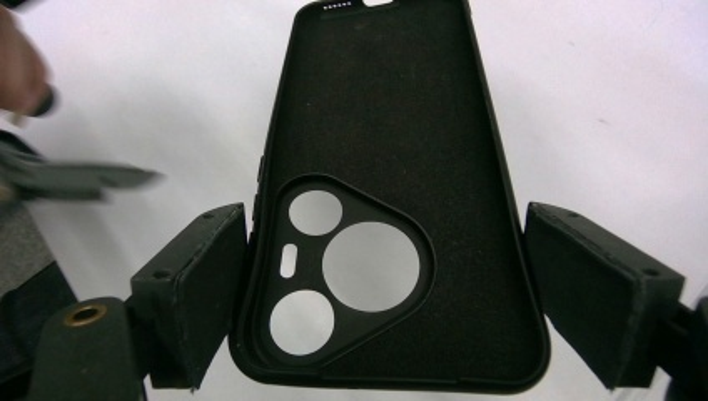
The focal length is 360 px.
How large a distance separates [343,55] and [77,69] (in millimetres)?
256

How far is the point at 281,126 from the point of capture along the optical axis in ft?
0.480

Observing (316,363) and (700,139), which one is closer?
(316,363)

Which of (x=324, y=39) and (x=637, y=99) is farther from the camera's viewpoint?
(x=637, y=99)

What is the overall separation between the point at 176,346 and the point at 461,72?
0.143 meters

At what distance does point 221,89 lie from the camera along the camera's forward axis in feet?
0.899

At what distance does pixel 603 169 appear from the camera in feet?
0.749

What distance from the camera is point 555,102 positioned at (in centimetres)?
24.9

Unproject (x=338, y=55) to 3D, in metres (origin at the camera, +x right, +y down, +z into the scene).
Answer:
(-0.007, -0.067, 0.168)

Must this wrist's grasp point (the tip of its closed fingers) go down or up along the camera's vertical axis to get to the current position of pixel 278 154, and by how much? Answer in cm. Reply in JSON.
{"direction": "up", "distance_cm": 2.4}

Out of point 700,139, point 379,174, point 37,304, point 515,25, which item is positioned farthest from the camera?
point 37,304

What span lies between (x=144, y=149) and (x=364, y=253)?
0.176m

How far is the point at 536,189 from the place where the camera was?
226 millimetres

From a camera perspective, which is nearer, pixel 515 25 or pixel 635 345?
pixel 635 345

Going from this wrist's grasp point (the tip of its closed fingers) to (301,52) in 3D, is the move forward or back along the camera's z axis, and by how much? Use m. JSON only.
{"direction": "forward", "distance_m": 0.059}

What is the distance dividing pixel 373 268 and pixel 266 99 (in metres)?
0.147

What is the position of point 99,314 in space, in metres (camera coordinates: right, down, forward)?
(-0.042, 0.019, 0.060)

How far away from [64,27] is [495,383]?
41.2 centimetres

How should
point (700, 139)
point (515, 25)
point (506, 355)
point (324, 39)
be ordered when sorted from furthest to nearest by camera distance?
point (515, 25) > point (700, 139) > point (324, 39) > point (506, 355)

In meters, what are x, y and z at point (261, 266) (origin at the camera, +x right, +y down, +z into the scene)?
(-0.026, 0.019, 0.102)

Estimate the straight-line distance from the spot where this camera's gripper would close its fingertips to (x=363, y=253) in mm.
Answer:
109

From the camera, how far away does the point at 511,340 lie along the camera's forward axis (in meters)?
0.087

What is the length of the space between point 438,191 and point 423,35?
0.303ft

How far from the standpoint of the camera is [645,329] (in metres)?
0.063

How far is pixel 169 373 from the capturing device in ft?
0.220

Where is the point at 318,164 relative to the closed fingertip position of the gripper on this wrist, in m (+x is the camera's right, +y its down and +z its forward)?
(-0.021, -0.019, 0.017)

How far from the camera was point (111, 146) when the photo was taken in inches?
10.33
